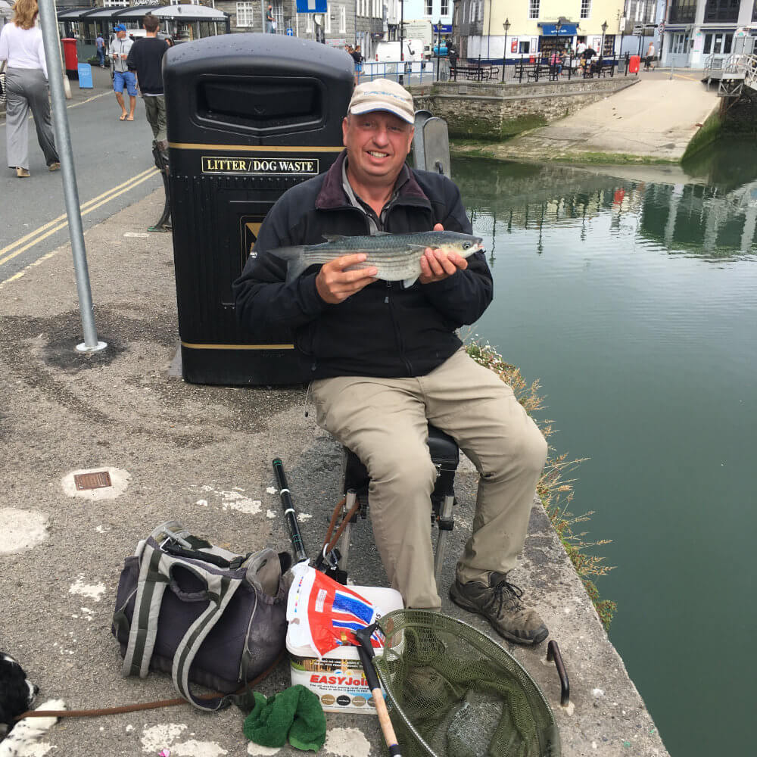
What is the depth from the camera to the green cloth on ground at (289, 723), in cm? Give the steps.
Opposite edges: (243, 722), (326, 722)
Real span parallel to the image plane ≈ 26.3 cm
Apparent span = 326 - 243 = 83 px
Focal length ≈ 760 px
Distance = focal length × real span / apparent span = 760 × 26.3 / 83 = 240.8 cm
